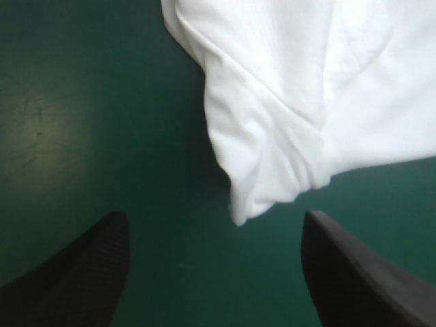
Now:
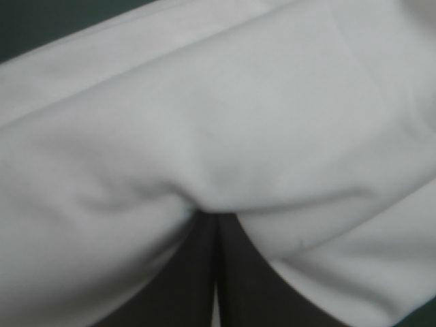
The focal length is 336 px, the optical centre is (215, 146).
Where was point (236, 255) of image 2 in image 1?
on the gripper
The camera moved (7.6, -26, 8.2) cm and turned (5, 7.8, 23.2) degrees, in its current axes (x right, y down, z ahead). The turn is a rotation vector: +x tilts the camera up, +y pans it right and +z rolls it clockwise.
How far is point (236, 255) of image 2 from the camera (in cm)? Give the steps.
Match in image 1: it moves with the camera, so can't triangulate
Depth by eye ≈ 8.6 cm
